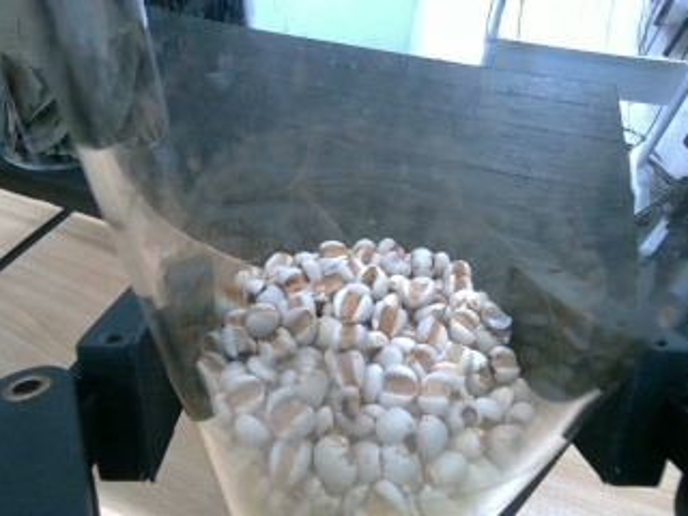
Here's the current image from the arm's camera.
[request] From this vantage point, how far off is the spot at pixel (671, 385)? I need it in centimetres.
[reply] About 7.3 centimetres
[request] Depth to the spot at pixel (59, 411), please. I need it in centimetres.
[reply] About 5.6 centimetres
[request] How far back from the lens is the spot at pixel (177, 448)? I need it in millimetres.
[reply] About 322 millimetres
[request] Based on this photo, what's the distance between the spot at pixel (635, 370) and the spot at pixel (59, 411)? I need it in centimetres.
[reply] About 8.1 centimetres
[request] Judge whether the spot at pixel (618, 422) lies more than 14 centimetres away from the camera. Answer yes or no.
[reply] No
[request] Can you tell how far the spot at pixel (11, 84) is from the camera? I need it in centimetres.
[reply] About 17.4 centimetres
